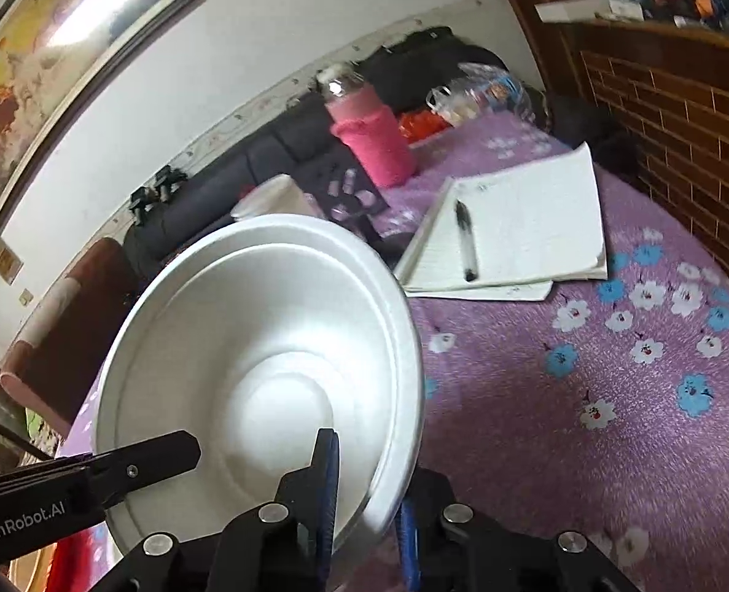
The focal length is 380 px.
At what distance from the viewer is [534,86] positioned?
4.704ft

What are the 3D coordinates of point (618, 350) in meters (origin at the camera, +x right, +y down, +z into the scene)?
(0.154, 0.028, 0.190)

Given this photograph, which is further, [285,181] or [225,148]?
[225,148]

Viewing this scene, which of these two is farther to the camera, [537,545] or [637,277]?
[637,277]

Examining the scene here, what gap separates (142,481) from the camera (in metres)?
0.12

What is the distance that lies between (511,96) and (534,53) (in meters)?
0.51

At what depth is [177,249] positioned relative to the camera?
5.091 feet

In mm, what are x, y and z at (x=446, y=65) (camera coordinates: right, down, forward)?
(311, -890, 1225)

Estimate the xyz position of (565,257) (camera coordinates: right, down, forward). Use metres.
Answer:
(0.146, -0.031, 0.247)

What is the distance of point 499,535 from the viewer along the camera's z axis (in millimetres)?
64

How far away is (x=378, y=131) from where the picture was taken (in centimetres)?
46.4

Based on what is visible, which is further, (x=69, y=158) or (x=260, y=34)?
(x=69, y=158)

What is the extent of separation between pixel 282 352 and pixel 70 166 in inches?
84.04

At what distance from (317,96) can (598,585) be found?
1604 millimetres

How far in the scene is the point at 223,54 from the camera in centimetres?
132.7

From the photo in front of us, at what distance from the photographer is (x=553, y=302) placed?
24.4 centimetres

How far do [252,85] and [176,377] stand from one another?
1.65 metres

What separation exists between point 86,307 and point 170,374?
1717 millimetres

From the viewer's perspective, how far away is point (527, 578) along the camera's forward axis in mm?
56

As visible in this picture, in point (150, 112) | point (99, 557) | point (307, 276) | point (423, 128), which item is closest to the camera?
point (307, 276)

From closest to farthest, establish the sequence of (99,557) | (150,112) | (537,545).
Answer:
(537,545) → (99,557) → (150,112)

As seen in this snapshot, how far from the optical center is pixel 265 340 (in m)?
0.17

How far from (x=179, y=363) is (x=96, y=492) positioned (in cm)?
8.7
